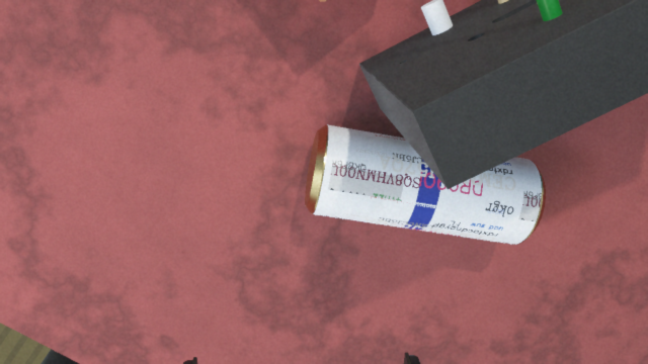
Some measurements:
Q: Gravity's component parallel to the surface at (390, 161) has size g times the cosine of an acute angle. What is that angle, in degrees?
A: 49 deg.
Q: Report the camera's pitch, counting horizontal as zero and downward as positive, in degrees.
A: 71 deg.
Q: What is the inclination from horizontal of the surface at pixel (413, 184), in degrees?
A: 17 deg.
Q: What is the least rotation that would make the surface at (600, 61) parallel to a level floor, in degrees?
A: 0 deg.
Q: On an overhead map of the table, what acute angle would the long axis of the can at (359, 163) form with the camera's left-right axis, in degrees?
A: 11 deg.
